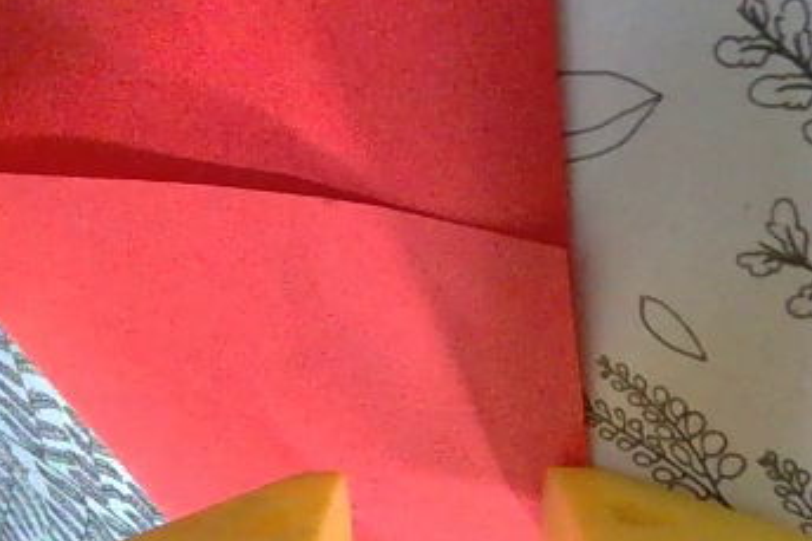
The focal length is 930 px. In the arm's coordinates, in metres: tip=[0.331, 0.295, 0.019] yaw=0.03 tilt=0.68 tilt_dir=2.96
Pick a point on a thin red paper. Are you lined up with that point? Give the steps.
Thin red paper: at (249, 339)
Going straight down, the gripper lands at: (476, 493)
Offset right in the image ≈ -0.030 m
Offset up in the image ≈ 0.010 m
Image right, in the arm's axes = (cos(yaw), sin(yaw)) = (cos(0.03), sin(0.03)) = (1.000, 0.030)
Image up, in the arm's axes = (-sin(yaw), cos(yaw)) = (-0.030, 1.000)
Move = offset right × image right + offset up × image up = -0.030 × (1.000, 0.030) + 0.010 × (-0.030, 1.000) = (-0.030, 0.009) m
Target = tip + move = (0.331, 0.295) + (-0.030, 0.009) = (0.301, 0.304) m
Distance to move = √((-0.030)² + 0.009²) = 0.031 m
Lined up (within 0.02 m)? 0.031 ≥ 0.02, so no
